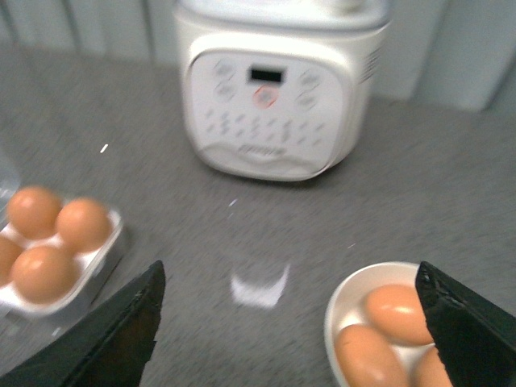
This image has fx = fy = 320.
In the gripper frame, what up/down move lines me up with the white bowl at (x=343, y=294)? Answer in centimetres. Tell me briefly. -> Move 10.6 centimetres down.
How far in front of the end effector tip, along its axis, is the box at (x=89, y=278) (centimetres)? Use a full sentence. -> Ignoring sideways offset, the box at (x=89, y=278) is ahead of the fingertips along the gripper's axis by 11.0 centimetres.
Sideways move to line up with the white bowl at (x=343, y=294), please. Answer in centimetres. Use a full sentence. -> Measured left/right from the fingertips, the white bowl at (x=343, y=294) sits 5.3 centimetres right.
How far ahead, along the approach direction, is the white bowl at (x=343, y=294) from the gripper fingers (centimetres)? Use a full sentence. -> Only counting the approach direction, the white bowl at (x=343, y=294) is forward of the fingertip plane by 8.9 centimetres.
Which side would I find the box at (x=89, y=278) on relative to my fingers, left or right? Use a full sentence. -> Compared with the jaws, the box at (x=89, y=278) is off to the left.
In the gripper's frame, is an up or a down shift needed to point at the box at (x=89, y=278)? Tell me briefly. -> Move down.
